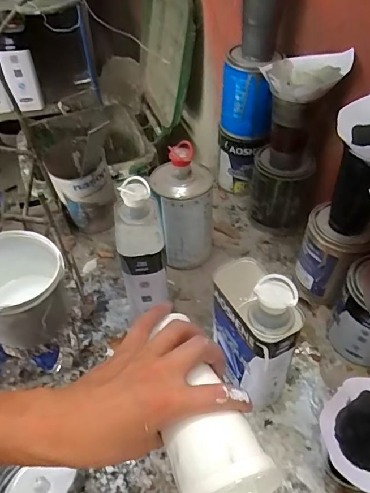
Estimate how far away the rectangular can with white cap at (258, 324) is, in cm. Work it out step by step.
Endpoints: (254, 259), (254, 409)
Physical span ≈ 18.5 cm
Apparent span = 409 - 259 = 150 px
Focal length ≈ 420 px
Distance from the camera = focal length * physical span / apparent span = 420 * 18.5 / 150 = 51.8 cm
